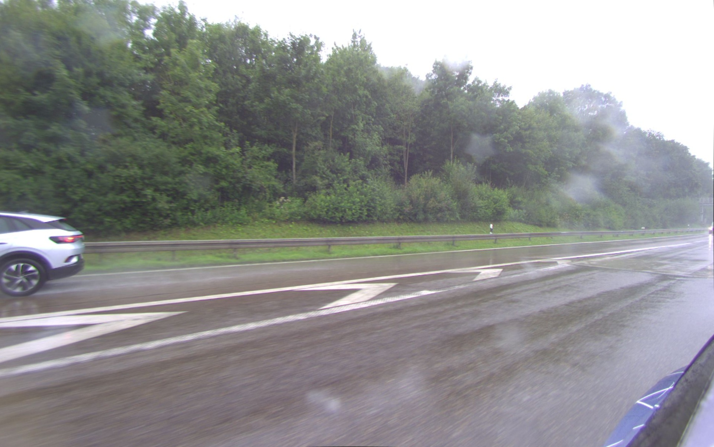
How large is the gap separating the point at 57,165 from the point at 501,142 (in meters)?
37.2

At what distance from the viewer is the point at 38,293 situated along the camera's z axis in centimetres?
727

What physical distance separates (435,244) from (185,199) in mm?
12668

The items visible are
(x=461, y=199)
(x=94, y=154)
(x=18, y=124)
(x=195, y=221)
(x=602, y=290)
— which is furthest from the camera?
(x=461, y=199)

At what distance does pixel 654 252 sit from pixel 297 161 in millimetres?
19720

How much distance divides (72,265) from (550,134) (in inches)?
1835

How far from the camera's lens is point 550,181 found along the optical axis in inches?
1783

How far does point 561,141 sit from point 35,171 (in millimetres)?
52730

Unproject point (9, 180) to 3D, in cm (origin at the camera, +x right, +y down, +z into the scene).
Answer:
(-1155, -124, 1243)

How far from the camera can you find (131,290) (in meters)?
7.59

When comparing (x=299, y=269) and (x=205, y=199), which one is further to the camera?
(x=205, y=199)

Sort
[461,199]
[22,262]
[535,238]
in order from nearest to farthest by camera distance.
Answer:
[22,262] → [535,238] → [461,199]

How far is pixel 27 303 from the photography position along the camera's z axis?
22.4 ft

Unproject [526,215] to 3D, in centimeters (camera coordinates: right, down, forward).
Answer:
(1603, -31, 3396)

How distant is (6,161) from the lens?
12936 millimetres

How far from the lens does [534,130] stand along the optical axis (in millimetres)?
39339

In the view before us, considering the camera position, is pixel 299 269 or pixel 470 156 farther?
pixel 470 156

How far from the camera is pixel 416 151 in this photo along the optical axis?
131 ft

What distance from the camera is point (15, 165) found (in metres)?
12.9

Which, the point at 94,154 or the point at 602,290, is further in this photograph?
the point at 94,154

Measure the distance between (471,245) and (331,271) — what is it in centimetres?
1220

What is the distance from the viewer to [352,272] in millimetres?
10306

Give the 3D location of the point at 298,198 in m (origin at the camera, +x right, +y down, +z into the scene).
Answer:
(-3.17, -1.17, 21.72)
